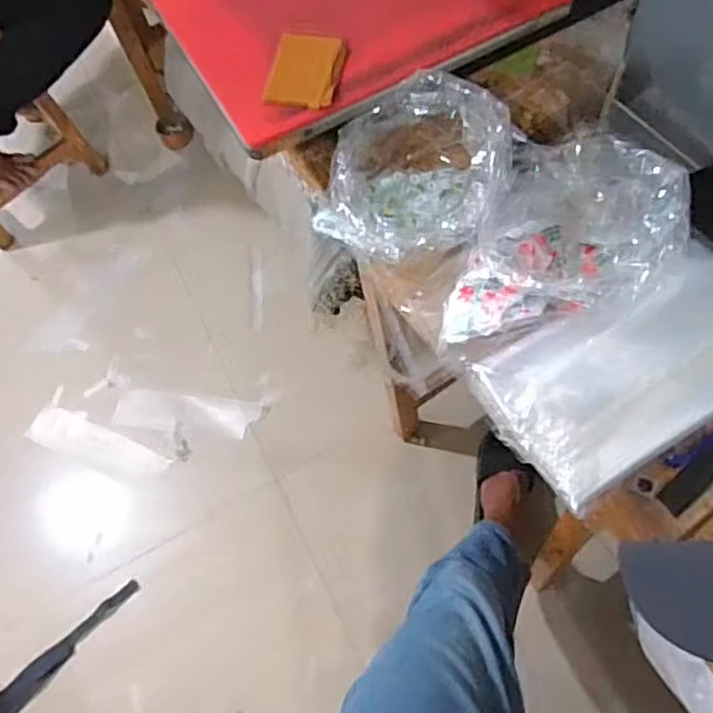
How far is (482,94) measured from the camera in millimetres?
657

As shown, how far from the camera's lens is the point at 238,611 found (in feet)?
4.414

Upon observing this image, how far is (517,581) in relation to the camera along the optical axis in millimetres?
988

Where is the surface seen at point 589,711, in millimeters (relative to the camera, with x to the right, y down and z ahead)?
(393, 591, 1190)

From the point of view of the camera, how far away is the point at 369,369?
1.474 metres

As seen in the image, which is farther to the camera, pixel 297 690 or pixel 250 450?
pixel 250 450

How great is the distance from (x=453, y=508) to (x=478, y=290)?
752 mm

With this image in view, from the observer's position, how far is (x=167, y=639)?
1331 mm

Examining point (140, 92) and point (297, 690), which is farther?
point (140, 92)

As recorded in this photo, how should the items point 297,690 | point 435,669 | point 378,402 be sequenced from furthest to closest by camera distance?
point 378,402
point 297,690
point 435,669

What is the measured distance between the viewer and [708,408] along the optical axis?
579mm

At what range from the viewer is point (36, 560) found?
4.693 ft

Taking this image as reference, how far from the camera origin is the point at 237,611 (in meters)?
1.346

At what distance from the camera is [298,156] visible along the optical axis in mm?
770

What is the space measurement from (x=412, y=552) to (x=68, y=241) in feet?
3.601

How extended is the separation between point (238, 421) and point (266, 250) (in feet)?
1.282

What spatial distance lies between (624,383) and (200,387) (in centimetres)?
108.1

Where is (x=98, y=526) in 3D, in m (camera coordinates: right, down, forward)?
(-0.491, 0.323, 1.416)

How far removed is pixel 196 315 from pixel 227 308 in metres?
0.069

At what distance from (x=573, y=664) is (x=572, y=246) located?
33.93 inches

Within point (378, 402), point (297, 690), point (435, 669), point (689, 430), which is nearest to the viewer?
point (689, 430)

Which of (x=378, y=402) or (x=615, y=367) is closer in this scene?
(x=615, y=367)

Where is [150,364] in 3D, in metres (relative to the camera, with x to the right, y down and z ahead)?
(-0.437, 0.013, 1.547)
